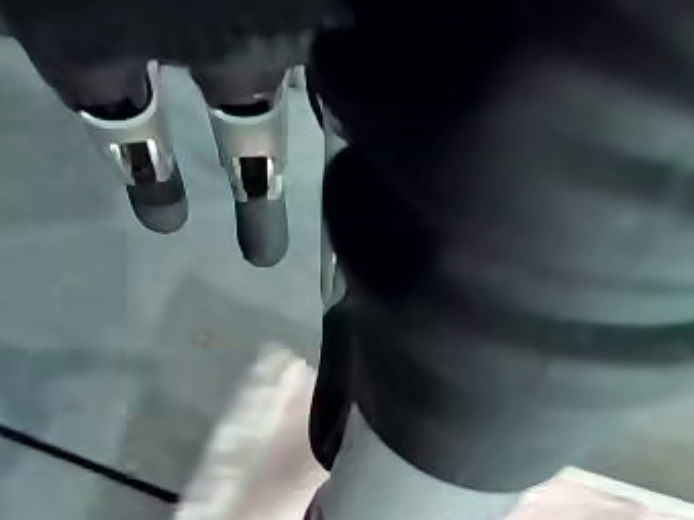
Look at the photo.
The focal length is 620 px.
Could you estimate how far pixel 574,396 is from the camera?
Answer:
About 2.8 inches
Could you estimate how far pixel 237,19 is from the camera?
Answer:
About 4.0 inches
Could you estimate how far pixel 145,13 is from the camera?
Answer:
About 4.2 inches
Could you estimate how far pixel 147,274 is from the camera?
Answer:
About 11.7 inches
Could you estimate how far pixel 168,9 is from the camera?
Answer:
About 4.1 inches
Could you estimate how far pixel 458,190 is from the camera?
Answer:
About 2.5 inches
